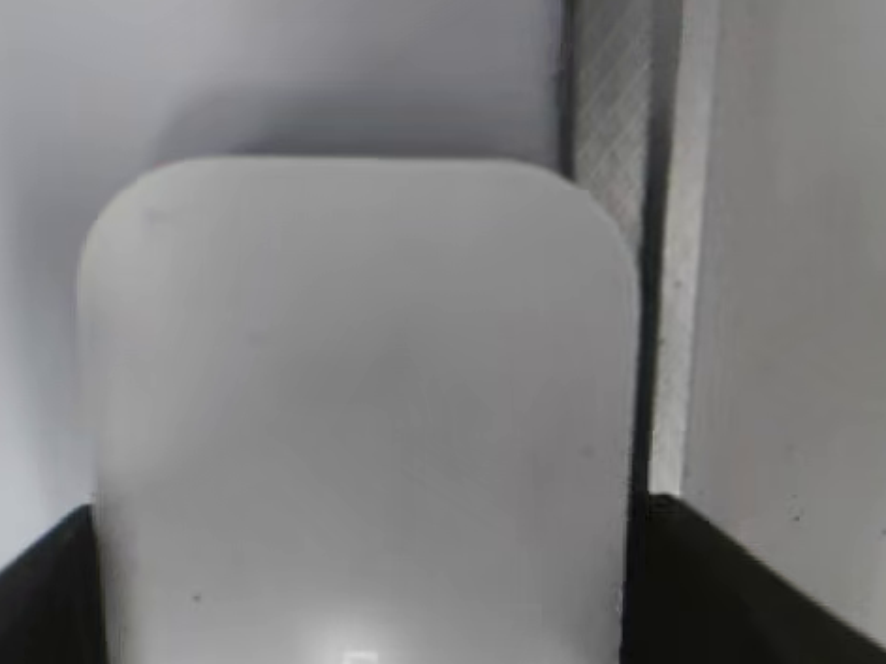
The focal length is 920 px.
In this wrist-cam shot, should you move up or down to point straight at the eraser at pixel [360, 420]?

up

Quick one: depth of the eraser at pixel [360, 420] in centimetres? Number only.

10.1

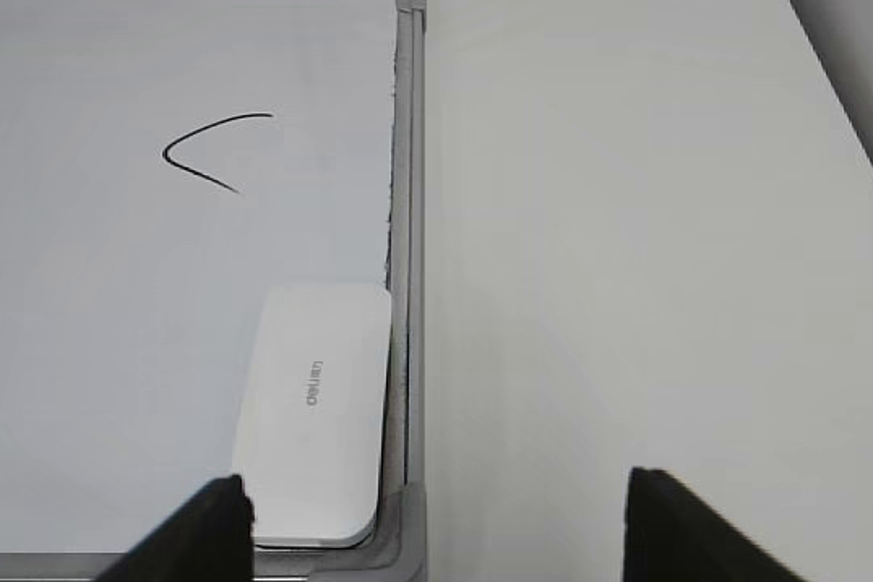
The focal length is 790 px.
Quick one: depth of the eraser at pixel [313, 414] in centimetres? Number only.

35.2

